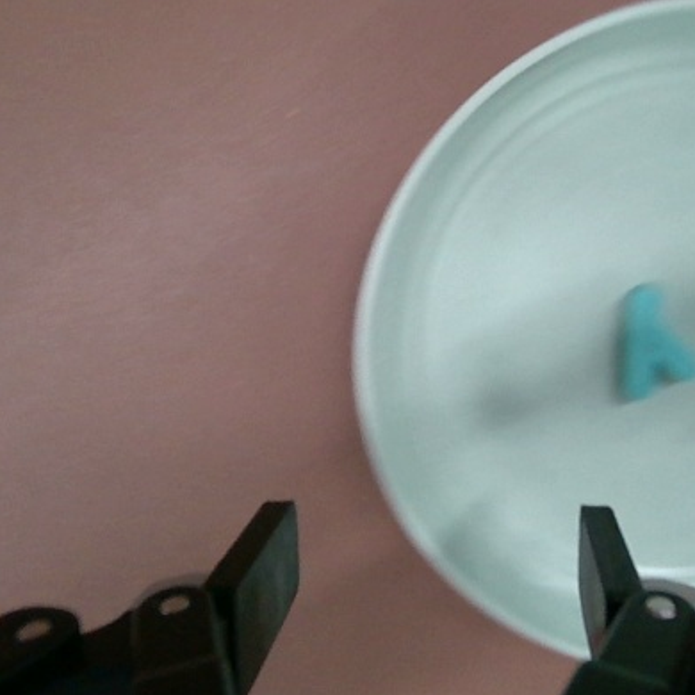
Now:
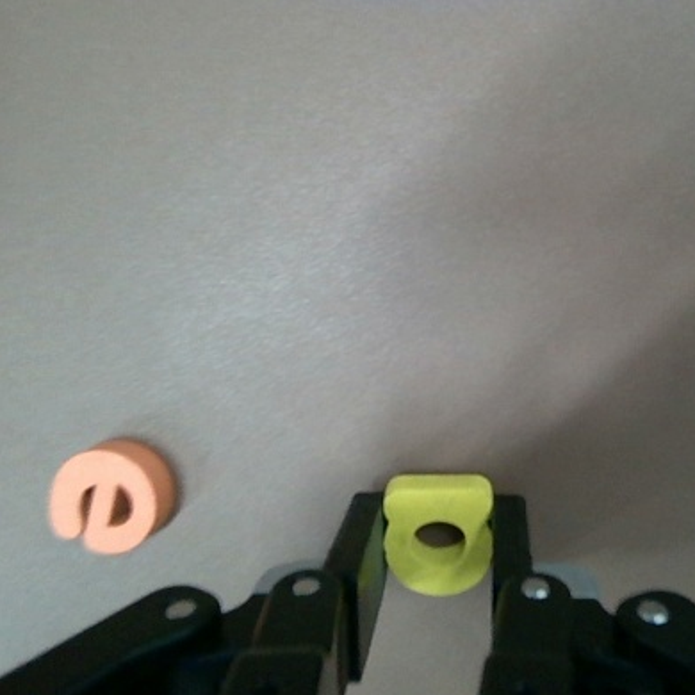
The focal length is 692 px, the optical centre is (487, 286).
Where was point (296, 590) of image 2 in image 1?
on the gripper
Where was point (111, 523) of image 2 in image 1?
out of view
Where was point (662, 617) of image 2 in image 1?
on the gripper
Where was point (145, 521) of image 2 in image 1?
out of view
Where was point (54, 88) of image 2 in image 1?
out of view
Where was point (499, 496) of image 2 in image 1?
on the gripper
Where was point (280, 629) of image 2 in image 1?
on the gripper
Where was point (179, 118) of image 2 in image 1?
out of view
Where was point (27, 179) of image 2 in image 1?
out of view
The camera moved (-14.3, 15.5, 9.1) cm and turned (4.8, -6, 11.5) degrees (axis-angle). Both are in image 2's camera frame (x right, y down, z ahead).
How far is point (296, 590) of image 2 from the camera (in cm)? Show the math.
Same point in image 1: it moves with the camera, so can't triangulate
Depth by eye ≈ 11.6 cm
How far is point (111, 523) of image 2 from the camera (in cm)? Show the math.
Same point in image 1: out of view, so can't triangulate
Depth by eye ≈ 16.3 cm
